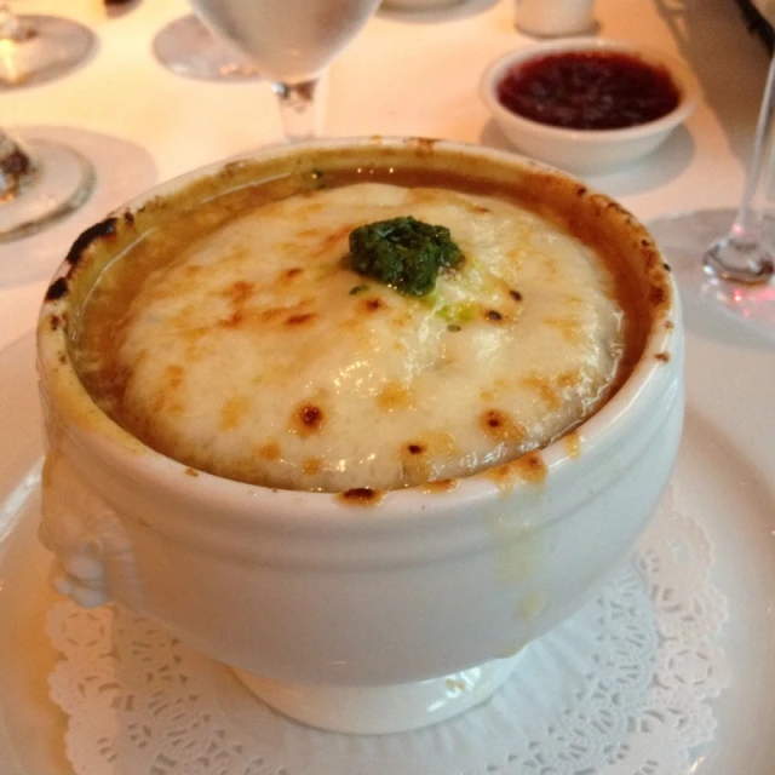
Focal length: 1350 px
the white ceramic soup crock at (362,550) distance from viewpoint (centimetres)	23.9
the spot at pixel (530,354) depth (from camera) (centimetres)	26.8
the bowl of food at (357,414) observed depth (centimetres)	25.7
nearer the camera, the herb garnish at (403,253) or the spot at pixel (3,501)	herb garnish at (403,253)
